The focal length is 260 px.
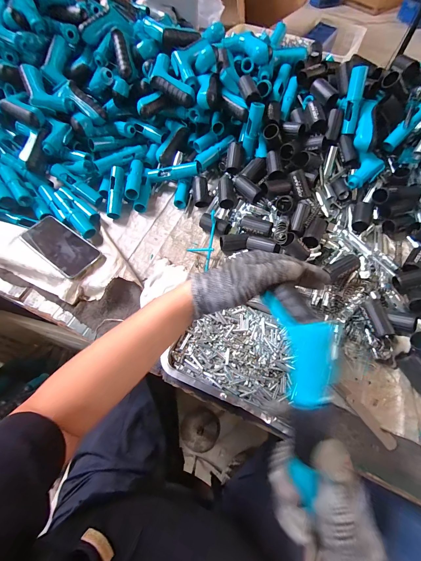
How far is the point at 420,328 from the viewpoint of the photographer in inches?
17.96

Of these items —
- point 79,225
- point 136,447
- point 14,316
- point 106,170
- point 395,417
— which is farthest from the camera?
point 14,316

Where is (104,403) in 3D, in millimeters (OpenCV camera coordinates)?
(-122, 142, 302)

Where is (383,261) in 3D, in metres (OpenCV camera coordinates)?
(0.356, -0.038, 0.539)

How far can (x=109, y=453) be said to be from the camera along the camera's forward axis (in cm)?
47.5

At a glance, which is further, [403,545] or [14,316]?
[14,316]

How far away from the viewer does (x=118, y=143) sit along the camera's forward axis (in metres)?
0.666

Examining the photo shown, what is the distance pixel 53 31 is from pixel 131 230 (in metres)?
0.542

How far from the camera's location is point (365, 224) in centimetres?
55.0

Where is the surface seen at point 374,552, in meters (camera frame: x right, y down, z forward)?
(0.147, 0.245, 0.235)

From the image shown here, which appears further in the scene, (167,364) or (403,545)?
(403,545)

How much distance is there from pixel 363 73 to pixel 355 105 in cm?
5.5

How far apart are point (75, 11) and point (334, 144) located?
0.706 meters

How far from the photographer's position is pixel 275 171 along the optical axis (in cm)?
56.7

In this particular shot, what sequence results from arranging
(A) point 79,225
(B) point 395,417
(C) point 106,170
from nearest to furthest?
(B) point 395,417
(A) point 79,225
(C) point 106,170

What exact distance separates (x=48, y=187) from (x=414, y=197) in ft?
2.722

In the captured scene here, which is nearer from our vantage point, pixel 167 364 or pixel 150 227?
pixel 167 364

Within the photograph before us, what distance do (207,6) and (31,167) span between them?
1225 millimetres

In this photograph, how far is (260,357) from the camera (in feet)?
1.453

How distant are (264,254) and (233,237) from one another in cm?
24.8

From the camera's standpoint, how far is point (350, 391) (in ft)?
1.403

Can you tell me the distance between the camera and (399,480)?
1.250 feet

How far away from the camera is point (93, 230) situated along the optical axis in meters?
0.544
